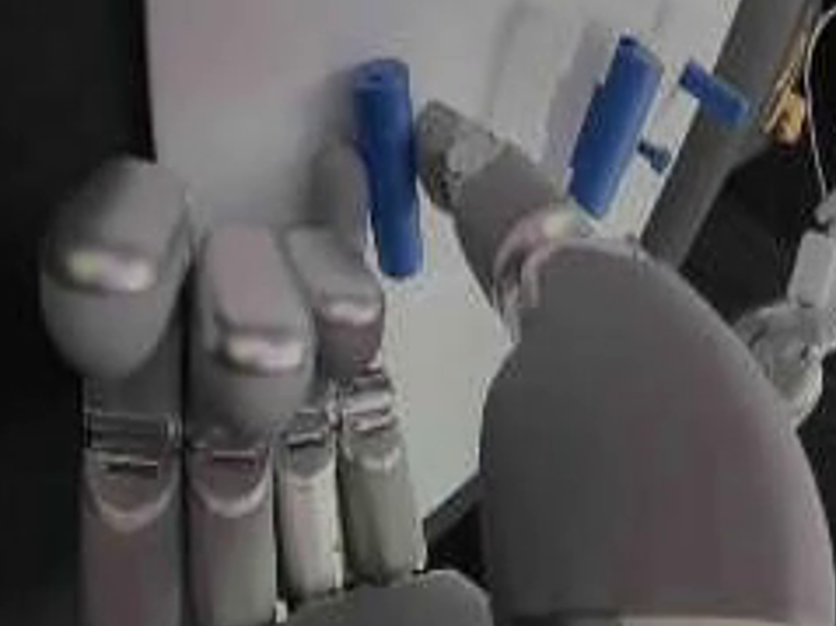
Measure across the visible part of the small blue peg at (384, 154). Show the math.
Actual size ≈ 5.9 cm
Edge pixels: (377, 61), (394, 278)
Size in the image = √((394 - 377)² + (278 - 61)²) = 218 px
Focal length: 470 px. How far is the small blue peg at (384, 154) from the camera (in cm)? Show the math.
Depth = focal length × actual size / size in the image = 470 × 5.9 / 218 = 12.7 cm
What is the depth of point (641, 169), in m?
0.296
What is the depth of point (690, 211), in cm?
53.3
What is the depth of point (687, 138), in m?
0.356
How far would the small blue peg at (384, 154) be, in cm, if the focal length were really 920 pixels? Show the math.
Depth = focal length × actual size / size in the image = 920 × 5.9 / 218 = 24.9 cm
